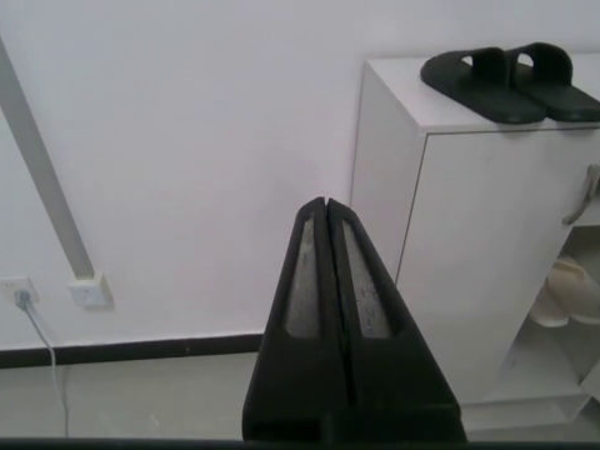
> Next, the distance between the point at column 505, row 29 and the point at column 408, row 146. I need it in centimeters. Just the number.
35.2
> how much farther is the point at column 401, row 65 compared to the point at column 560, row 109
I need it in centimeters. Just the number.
16.5
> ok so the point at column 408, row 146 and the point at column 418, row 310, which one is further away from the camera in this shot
point at column 418, row 310
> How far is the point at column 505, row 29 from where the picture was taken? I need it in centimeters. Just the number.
66.8
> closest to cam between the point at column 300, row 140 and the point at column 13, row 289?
point at column 300, row 140
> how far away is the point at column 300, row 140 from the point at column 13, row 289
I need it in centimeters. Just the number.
69.6
